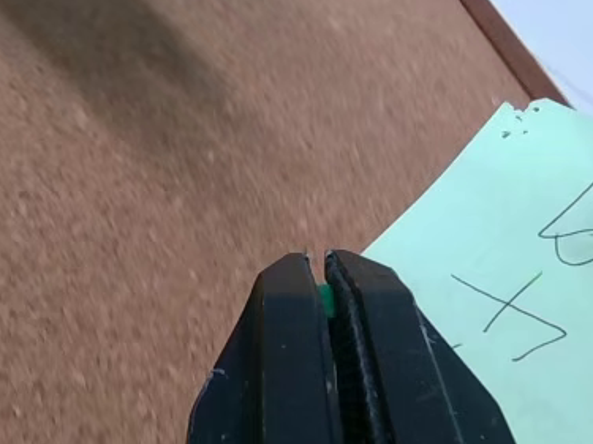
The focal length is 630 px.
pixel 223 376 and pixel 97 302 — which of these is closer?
pixel 223 376

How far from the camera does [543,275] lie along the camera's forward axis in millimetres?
162

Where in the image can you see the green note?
[582, 327]

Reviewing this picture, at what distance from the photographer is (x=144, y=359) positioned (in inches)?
5.52

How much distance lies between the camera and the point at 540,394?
0.492 feet

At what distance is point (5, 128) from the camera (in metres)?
0.172

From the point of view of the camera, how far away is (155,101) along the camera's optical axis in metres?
0.199

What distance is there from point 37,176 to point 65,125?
0.022m

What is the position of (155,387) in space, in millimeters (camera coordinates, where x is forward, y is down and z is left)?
(137, 37, 31)

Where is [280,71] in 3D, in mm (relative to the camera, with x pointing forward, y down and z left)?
(231, -56, 6)

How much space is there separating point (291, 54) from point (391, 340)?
0.617ft

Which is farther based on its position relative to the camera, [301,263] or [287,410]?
[301,263]

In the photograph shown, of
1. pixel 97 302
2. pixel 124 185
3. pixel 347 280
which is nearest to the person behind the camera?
pixel 347 280

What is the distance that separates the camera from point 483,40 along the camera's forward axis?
303 millimetres

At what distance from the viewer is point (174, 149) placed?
0.613 ft

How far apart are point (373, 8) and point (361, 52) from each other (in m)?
0.043

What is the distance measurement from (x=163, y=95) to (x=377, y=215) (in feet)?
0.260

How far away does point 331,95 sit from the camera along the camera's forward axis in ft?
0.756
